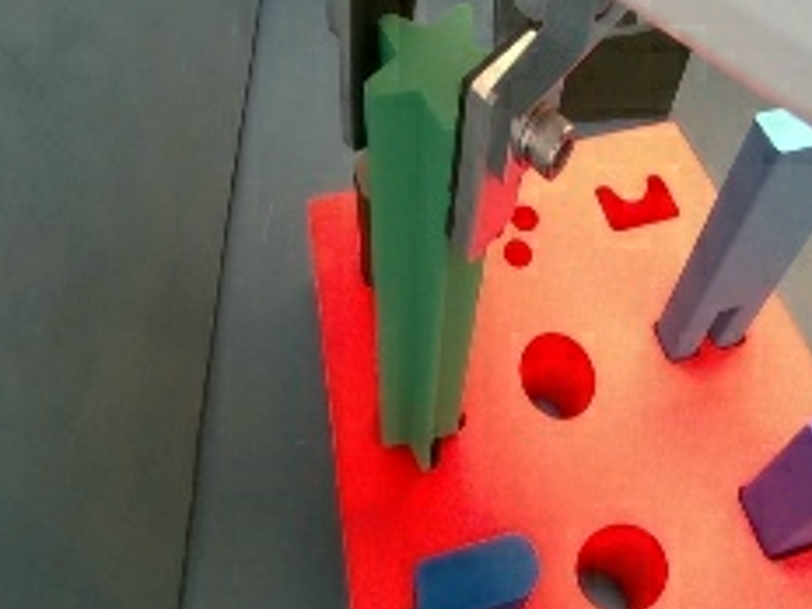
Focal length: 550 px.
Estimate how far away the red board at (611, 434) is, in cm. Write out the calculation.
Actual size ~ 21.2 cm
Edges: (339, 463), (809, 414)
Size in pixels = sqrt((809 - 339)**2 + (463 - 414)**2) = 473 px
Depth = focal length * actual size / size in pixels = 550 * 21.2 / 473 = 24.7 cm
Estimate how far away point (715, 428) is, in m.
0.244
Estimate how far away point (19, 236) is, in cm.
26.1
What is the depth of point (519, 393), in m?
0.256
